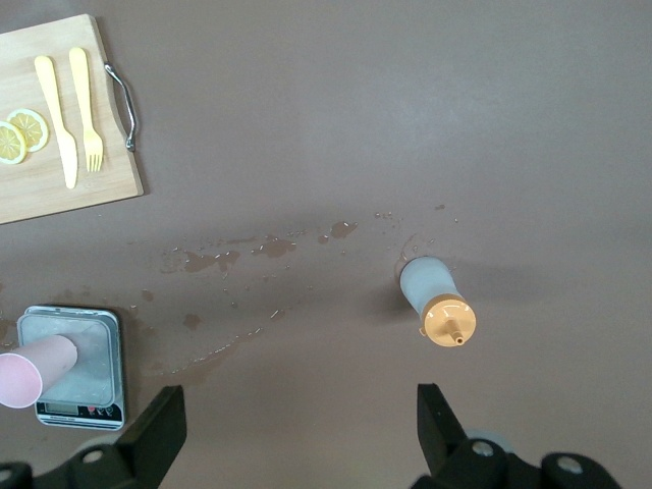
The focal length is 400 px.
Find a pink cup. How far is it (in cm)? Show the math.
Pixel: (35, 366)
Endpoints: (26, 345), (44, 392)
Apparent size = sqrt((44 - 26)**2 + (392 - 345)**2) = 50 px
Real size ~ 6.7 cm
Distance = focal length * real size / apparent size = 400 * 6.7 / 50 = 53.6 cm
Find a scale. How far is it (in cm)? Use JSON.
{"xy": [87, 399], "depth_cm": 60.0}
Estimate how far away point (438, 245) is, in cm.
55.2
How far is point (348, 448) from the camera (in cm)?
63.0
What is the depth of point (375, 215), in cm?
54.9
